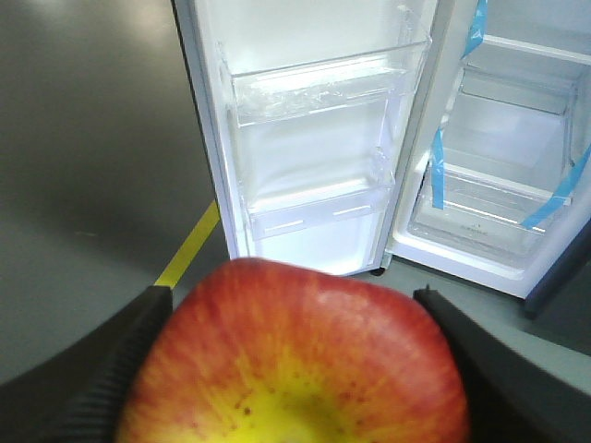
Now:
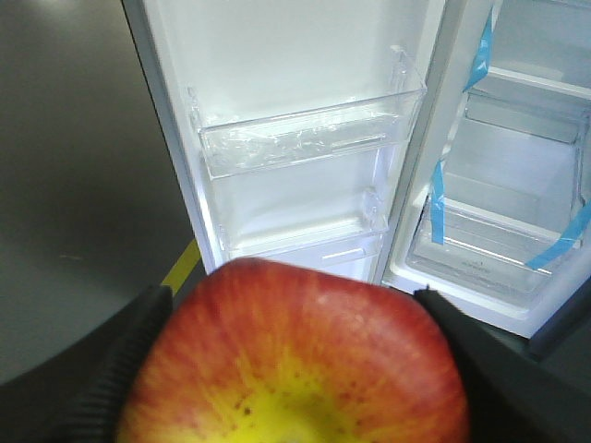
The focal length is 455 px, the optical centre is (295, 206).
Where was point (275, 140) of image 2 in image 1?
[296, 93]
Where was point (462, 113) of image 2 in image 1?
[458, 87]
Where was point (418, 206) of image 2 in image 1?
[420, 172]
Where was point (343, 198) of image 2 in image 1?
[352, 159]
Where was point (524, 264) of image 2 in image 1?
[519, 223]
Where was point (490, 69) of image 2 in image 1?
[485, 37]
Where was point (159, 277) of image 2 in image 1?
[172, 249]
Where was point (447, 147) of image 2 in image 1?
[445, 116]
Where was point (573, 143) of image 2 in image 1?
[563, 114]
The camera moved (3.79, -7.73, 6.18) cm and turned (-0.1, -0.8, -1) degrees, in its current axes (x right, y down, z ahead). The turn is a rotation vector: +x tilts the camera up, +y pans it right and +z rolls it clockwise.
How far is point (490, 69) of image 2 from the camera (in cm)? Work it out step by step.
In image 1: (485, 37)
Lens distortion: small
With the camera's turn undone = (485, 37) rotated by (0.1, 0.8, 1) degrees = (496, 38)
Parallax in y = 38 - 69 = -31 px
Pixels from centre = 38 - 206 = -168 px
Depth = (focal length × move down - pixels from centre × move ahead) / parallax = (455 × (-7.73) - (-168) × 6.18) / (-31) = (-3517.15 - (-1038.24)) / (-31) = -2478.91 / (-31) = 80.0 cm
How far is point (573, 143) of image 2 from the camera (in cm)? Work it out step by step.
In image 1: (563, 114)
Lens distortion: small
With the camera's turn undone = (563, 114) rotated by (0.1, 0.8, 1) degrees = (573, 117)
Parallax in y = 117 - 143 = -26 px
Pixels from centre = 117 - 206 = -89 px
Depth = (focal length × move down - pixels from centre × move ahead) / parallax = (455 × (-7.73) - (-89) × 6.18) / (-26) = (-3517.15 - (-550.02)) / (-26) = -2967.13 / (-26) = 114.1 cm
